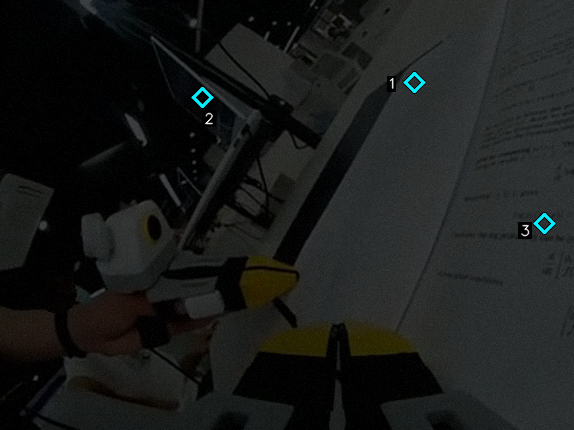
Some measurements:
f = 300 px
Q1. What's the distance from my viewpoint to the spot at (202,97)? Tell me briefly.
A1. Depth: 526 mm.

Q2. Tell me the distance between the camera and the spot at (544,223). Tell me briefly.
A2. 65 mm from the camera.

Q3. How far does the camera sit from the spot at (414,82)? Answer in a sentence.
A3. The spot at (414,82) sits about 262 mm away.

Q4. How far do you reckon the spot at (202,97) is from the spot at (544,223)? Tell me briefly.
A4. About 565 mm, straight-line.

